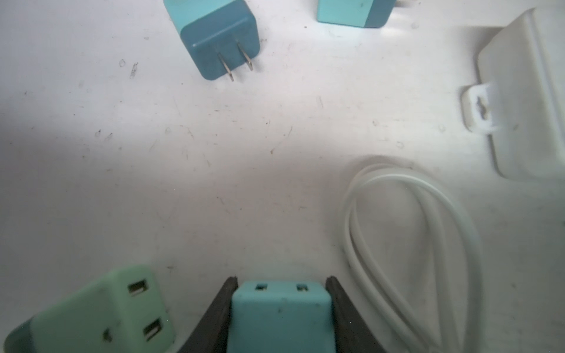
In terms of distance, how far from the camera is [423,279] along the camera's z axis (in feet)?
0.325

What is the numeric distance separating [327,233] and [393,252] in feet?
0.112

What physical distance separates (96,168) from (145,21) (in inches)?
4.02

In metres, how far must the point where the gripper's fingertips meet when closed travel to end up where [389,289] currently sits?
0.054

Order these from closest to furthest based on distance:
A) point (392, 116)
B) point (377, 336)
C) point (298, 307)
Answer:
point (298, 307) < point (377, 336) < point (392, 116)

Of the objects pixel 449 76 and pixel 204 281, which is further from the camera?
pixel 449 76

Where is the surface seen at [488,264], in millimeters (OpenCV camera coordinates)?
(104, 43, 99)

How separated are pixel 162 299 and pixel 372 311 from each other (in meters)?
0.105

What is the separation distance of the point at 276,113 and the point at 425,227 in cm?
10.2

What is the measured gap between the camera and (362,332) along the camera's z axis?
6.3 cm

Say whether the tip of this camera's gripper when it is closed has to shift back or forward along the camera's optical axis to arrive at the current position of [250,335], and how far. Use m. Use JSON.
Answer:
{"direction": "back", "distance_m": 0.022}

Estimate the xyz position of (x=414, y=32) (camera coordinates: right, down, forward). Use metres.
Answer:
(0.089, -0.088, 0.132)

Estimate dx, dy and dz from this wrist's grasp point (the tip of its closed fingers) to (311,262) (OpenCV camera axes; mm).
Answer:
(16, -7, 8)

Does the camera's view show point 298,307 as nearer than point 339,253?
Yes

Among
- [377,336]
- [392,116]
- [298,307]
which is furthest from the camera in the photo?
[392,116]

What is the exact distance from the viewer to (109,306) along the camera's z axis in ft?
0.255

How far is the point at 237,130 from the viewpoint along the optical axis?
0.120m

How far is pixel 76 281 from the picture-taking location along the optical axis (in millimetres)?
104

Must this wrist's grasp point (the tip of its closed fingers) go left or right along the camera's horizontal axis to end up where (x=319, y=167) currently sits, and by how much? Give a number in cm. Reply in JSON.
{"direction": "right", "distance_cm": 2.3}

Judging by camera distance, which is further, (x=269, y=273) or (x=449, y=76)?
(x=449, y=76)

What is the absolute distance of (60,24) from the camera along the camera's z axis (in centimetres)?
14.3

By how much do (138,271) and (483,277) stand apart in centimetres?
16.8

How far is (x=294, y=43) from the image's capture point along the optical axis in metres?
0.133

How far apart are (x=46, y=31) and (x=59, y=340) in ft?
0.619

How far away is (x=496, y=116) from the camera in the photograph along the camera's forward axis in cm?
10.7

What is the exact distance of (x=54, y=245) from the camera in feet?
0.356

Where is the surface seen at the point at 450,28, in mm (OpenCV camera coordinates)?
(112, -90, 131)
